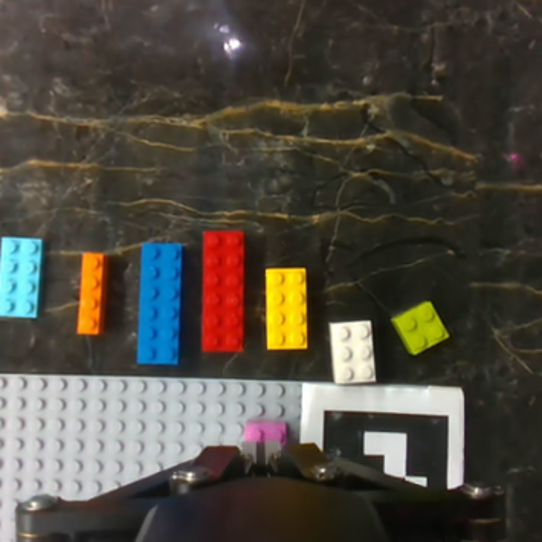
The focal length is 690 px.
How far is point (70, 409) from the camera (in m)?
0.278
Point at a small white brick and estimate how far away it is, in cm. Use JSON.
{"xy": [351, 338], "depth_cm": 27.5}
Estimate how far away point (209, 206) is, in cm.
28.5
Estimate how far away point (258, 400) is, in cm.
27.9
